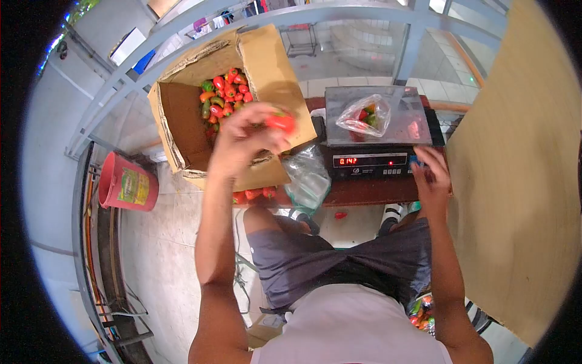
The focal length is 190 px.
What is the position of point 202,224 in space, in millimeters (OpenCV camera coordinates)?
(-184, 90, 276)

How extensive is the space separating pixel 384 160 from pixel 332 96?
270mm

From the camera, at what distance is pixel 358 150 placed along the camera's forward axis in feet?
1.819

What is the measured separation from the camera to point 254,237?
524 millimetres

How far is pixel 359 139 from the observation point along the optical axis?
544 millimetres

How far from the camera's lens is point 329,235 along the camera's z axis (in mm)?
981

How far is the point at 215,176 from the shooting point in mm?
258

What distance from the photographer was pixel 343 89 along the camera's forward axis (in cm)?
59.1

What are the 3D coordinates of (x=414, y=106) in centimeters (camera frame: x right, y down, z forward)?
(35.9, -22.4, 53.0)

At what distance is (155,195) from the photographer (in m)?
1.324

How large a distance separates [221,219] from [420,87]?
56.13 inches

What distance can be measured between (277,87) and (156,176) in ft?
5.754

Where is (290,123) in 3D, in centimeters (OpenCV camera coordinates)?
(-2.8, -7.3, 27.0)

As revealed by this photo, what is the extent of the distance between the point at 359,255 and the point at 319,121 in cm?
47.8

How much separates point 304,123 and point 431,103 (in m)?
1.125

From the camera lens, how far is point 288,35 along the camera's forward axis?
326.7cm

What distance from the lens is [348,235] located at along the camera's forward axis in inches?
38.17
